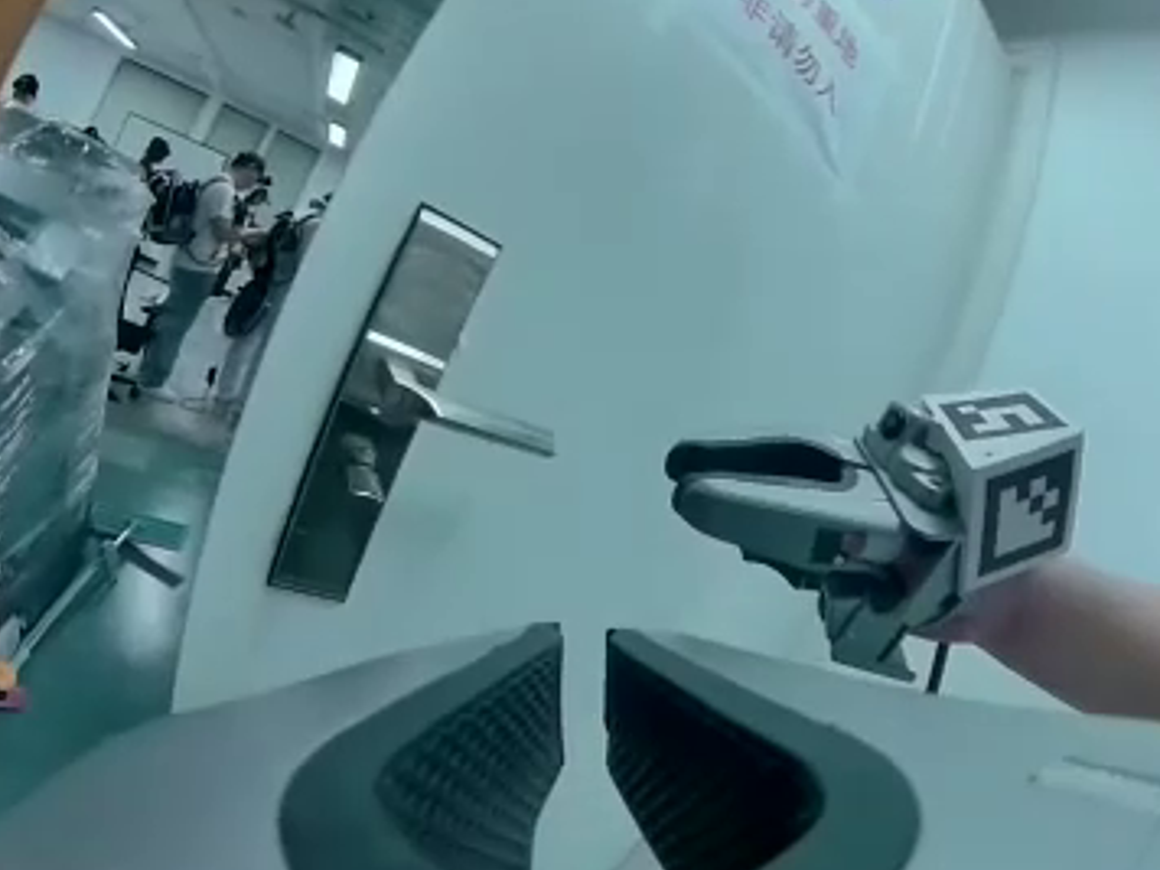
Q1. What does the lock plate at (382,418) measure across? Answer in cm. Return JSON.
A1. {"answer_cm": 6.6}

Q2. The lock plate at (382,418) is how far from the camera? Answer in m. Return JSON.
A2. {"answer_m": 0.348}

